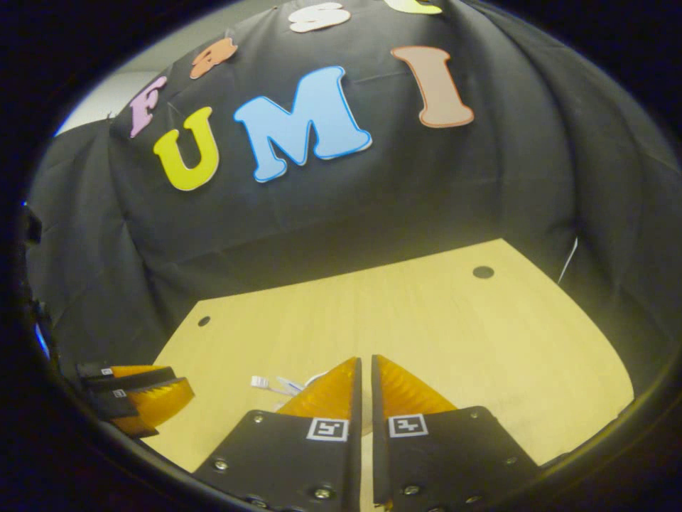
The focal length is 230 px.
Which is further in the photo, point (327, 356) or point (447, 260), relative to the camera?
point (447, 260)

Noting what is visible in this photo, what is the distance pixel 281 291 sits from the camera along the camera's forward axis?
0.704 metres

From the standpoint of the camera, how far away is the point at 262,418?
0.063 metres

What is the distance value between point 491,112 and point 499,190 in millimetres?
269

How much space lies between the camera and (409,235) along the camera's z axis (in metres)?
0.624

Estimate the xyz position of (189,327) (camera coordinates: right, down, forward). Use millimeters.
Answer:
(-527, 268, 618)

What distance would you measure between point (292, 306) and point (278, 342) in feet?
0.488

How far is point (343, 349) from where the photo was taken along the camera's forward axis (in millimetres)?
415

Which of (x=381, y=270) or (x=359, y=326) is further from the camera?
(x=381, y=270)

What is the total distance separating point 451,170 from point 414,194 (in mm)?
132

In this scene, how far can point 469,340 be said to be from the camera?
338mm

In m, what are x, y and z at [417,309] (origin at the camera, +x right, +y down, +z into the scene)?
(0.166, 0.133, 0.465)

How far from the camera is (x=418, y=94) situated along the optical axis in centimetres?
40.7

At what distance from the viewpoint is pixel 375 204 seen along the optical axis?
0.581m

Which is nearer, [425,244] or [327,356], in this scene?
[327,356]

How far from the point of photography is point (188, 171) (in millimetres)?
528

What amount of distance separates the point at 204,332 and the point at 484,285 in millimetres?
798

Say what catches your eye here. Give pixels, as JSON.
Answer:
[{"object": "toothbrush", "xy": [263, 383]}]
